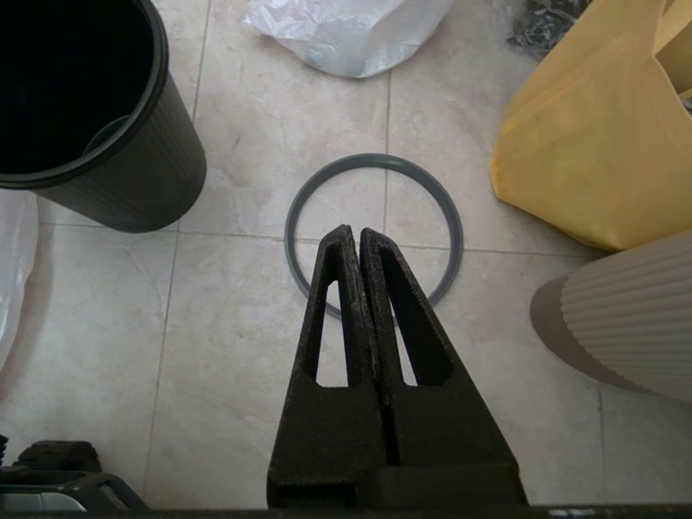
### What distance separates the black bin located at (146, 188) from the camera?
52.9 cm.

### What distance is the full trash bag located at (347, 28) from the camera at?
66.7 cm.

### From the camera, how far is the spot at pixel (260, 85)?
72.5 cm.

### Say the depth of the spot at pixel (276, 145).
70.7 cm.

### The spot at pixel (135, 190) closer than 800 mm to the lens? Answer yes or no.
Yes.

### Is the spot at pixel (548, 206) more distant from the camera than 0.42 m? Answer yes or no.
Yes.

